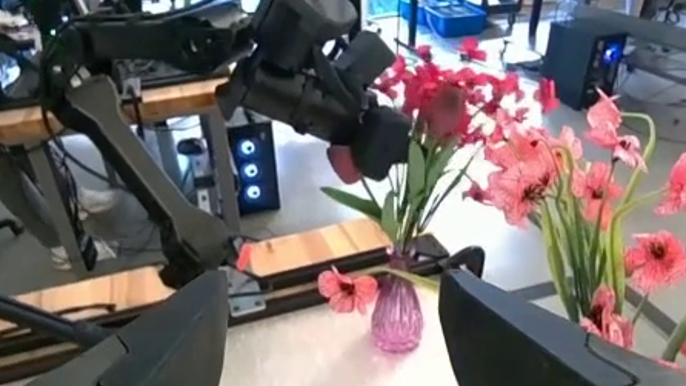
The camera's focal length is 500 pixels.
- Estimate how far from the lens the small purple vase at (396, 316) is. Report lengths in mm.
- 651 mm, roughly.
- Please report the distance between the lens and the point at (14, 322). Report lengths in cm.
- About 57.2 cm from the camera.
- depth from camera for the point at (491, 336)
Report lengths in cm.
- 8.6 cm from the camera.
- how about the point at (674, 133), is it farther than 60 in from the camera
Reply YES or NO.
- YES
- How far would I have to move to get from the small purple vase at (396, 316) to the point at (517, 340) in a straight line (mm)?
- Roughly 590 mm in a straight line.
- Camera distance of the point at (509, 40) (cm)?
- 441.4 cm.
